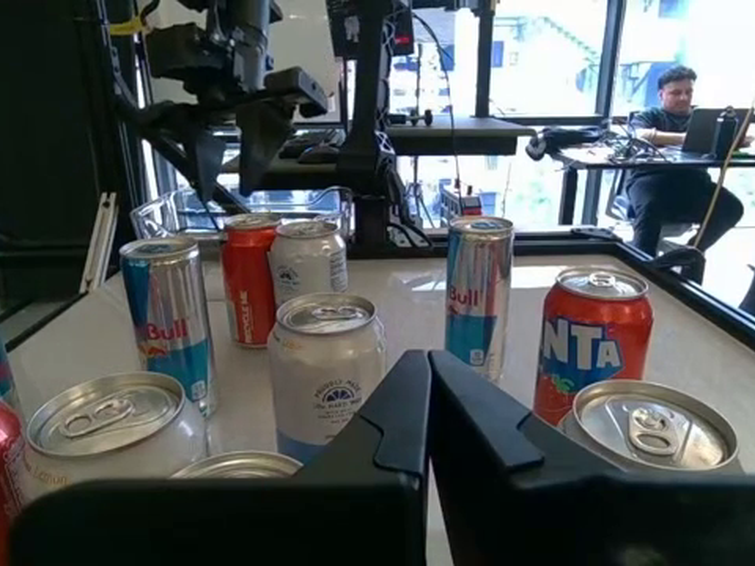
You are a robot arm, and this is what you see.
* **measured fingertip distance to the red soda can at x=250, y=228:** 37 centimeters.
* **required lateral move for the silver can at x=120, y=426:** Left.
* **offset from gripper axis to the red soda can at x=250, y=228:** Left by 13 centimeters, down by 6 centimeters.
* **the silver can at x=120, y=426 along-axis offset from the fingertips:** 6 centimeters.
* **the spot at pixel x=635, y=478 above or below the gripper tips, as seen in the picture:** Below.
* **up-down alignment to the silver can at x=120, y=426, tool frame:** Down by 6 centimeters.
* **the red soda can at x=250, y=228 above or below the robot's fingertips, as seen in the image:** Above.
